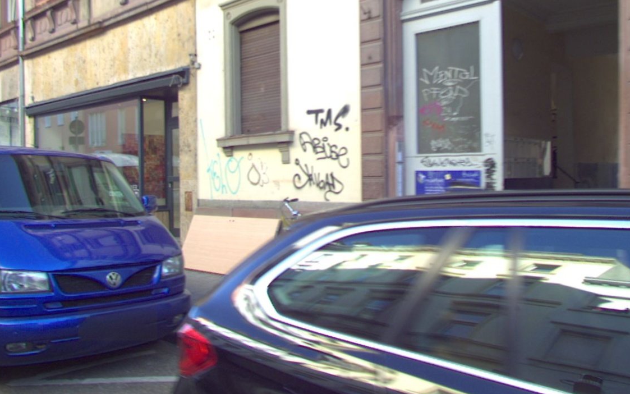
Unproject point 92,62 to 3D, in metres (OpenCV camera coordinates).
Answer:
(-4.44, -2.62, 11.16)

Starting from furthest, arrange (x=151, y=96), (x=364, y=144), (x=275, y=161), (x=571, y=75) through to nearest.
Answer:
1. (x=571, y=75)
2. (x=151, y=96)
3. (x=275, y=161)
4. (x=364, y=144)

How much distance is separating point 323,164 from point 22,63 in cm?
995

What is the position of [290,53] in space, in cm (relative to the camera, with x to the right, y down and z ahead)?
(-32, -190, 751)

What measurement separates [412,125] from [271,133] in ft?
7.79

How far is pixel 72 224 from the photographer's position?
458 cm

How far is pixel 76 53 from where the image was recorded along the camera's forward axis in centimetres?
1168

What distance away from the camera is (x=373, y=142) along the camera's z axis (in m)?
6.52

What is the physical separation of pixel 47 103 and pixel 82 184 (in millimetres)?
7199

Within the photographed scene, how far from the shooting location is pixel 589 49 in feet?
35.4

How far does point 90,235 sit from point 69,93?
337 inches

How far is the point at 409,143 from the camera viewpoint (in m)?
6.54

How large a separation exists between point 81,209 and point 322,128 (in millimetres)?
3210

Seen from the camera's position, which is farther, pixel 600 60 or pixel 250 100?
pixel 600 60

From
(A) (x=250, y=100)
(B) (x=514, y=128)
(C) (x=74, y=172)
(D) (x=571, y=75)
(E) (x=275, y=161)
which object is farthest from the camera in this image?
(D) (x=571, y=75)

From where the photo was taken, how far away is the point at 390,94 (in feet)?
21.2

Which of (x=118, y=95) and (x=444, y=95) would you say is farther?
(x=118, y=95)

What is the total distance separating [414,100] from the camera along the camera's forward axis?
6458mm

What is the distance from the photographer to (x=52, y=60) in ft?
40.8

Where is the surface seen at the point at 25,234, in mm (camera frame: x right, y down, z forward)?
(-2181, 276, 4267)

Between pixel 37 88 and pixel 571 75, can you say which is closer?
pixel 571 75

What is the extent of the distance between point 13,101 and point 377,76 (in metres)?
11.6

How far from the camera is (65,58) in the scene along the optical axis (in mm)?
12000
